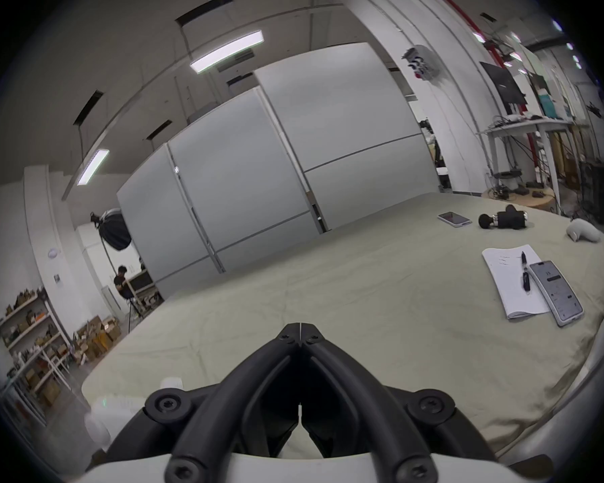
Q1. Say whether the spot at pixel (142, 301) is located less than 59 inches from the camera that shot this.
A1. No

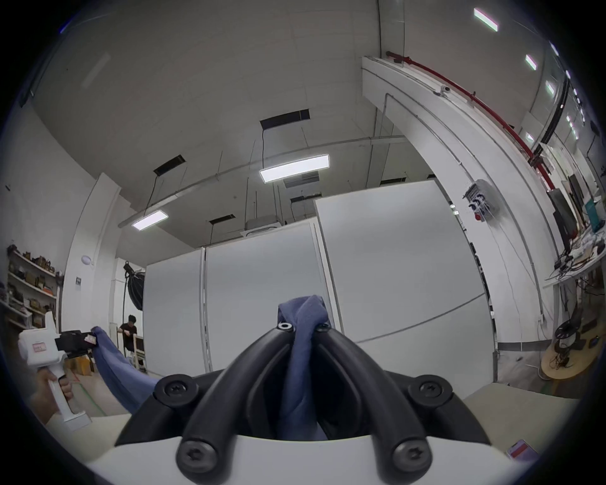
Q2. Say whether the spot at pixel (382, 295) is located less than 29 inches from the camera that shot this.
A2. No

